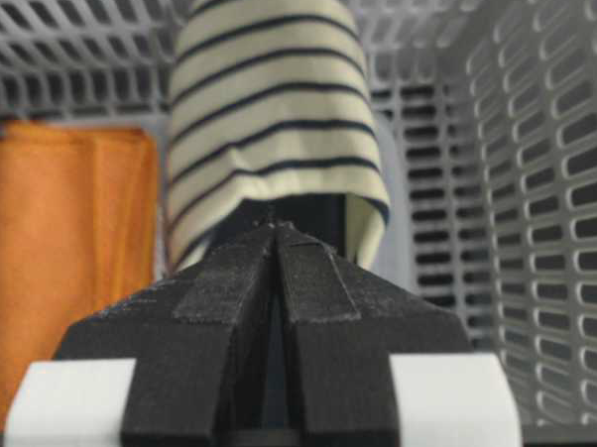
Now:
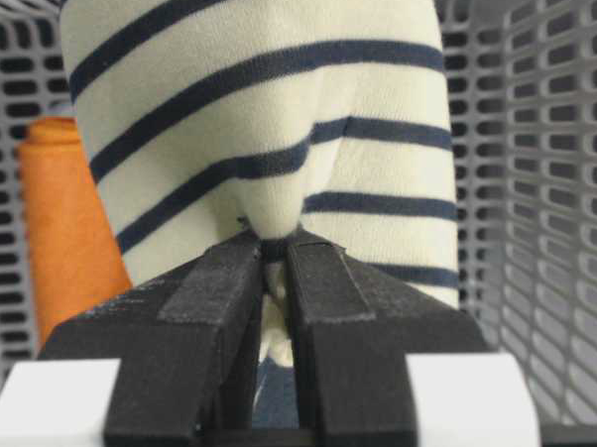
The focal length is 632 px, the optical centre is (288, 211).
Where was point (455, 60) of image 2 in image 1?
[425, 117]
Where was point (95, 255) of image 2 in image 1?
[60, 258]
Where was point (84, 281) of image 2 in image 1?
[46, 288]
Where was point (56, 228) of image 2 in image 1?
[21, 228]
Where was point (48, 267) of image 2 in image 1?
[9, 272]
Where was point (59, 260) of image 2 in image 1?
[21, 264]
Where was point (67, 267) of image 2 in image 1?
[30, 271]
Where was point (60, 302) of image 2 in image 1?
[19, 312]
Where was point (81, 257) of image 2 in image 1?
[45, 260]
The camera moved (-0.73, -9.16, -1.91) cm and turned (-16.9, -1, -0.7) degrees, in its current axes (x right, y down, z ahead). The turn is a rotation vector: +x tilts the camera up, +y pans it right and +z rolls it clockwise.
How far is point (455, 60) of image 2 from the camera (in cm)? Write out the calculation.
Same point in image 1: (425, 117)
Lens distortion: small
Without the rotation = (425, 117) rotated by (16.9, 1, 0.7) degrees = (453, -87)
Disparity in y = -87 − 60 = -147 px
Pixels from centre = -87 − 211 = -298 px
Depth = (focal length × move down − pixels from centre × move ahead) / disparity = (632 × (-9.16) − (-298) × (-1.91)) / (-147) = (-5789.12 − 569.18) / (-147) = -6358.3 / (-147) = 43.3 cm
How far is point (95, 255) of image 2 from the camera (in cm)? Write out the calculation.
Same point in image 1: (60, 258)
Lens distortion: small
Without the rotation = (60, 258) rotated by (16.9, 1, 0.7) degrees = (68, 67)
Disparity in y = 67 − 255 = -188 px
Pixels from centre = 67 − 211 = -144 px
Depth = (focal length × move down − pixels from centre × move ahead) / disparity = (632 × (-9.16) − (-144) × (-1.91)) / (-188) = (-5789.12 − 275.04) / (-188) = -6064.16 / (-188) = 32.3 cm
